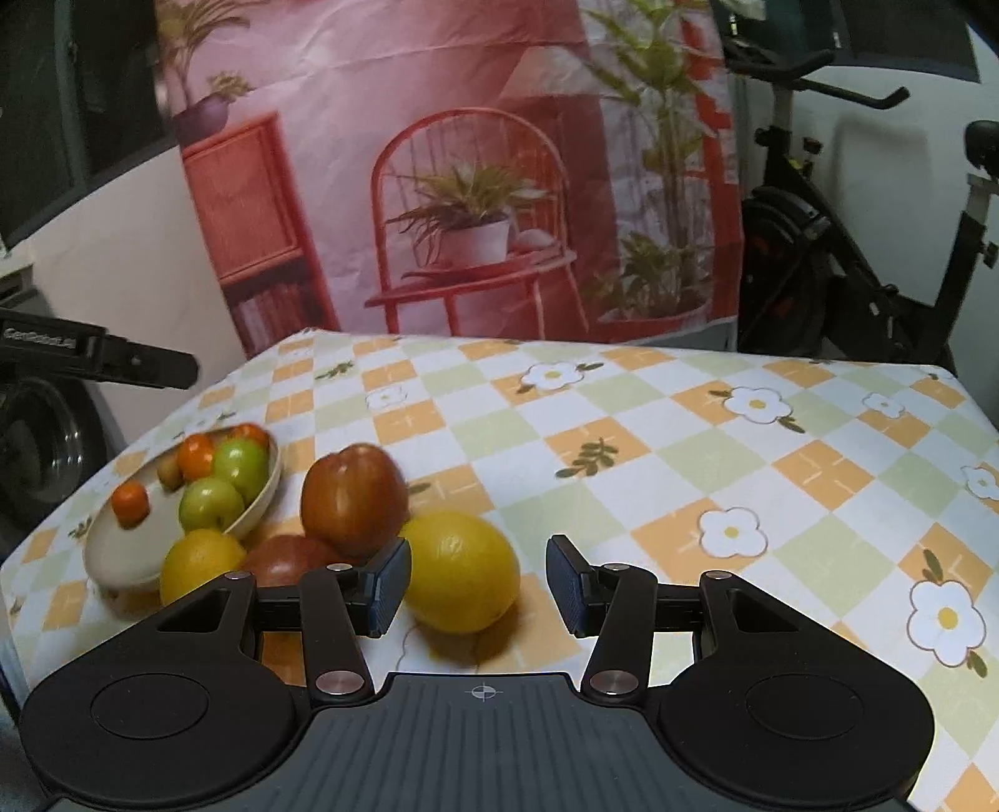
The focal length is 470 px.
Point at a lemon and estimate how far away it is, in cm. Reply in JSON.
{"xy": [466, 571], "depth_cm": 18.3}
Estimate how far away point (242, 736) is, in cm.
4.3
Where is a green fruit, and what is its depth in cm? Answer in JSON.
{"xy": [210, 503], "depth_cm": 26.4}
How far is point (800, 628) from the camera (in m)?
0.062
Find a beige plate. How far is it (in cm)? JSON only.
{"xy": [119, 559], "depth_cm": 27.9}
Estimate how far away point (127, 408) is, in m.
1.115
